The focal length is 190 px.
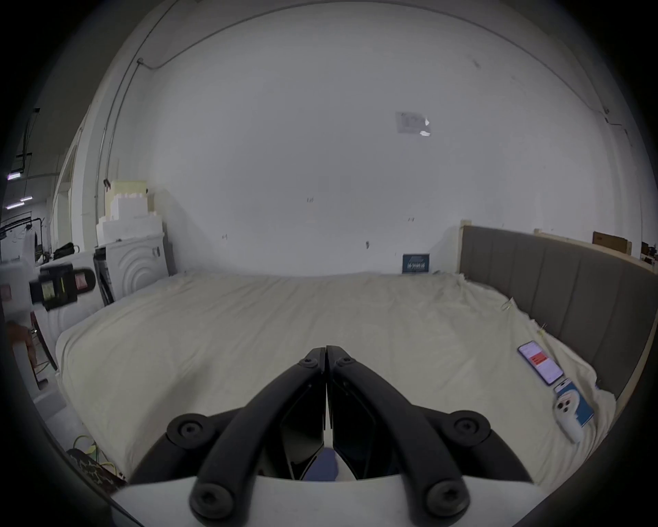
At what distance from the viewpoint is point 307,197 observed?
44.28 inches

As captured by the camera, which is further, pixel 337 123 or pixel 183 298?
pixel 337 123

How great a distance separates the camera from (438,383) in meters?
0.32

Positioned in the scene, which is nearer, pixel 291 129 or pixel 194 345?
pixel 194 345

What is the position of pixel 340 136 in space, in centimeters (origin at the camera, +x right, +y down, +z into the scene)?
(6.9, -77.2, 101.4)

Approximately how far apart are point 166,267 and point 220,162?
0.94 m

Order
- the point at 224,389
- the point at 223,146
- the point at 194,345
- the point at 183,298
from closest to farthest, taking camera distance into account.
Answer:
1. the point at 224,389
2. the point at 194,345
3. the point at 183,298
4. the point at 223,146

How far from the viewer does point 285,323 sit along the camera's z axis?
0.60 meters

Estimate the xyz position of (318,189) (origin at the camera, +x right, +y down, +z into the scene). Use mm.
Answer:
(-65, -441, 1107)

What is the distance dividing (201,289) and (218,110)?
133.5 centimetres

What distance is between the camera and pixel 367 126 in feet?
3.21

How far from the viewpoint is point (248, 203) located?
1.18 metres

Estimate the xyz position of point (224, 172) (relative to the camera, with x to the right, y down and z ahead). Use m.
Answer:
(-0.730, -0.643, 1.142)

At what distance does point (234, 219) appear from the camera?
1.21m

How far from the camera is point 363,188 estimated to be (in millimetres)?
1075

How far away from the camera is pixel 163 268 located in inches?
47.18

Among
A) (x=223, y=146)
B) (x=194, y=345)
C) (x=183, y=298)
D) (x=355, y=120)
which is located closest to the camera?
(x=194, y=345)

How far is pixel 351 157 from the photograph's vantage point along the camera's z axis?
3.413 ft

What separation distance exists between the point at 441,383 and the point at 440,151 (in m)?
1.23

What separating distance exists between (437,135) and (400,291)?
1.01m

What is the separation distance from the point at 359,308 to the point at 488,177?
1.24 meters

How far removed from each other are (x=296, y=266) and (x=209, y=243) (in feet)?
2.34

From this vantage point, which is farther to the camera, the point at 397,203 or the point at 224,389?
the point at 397,203
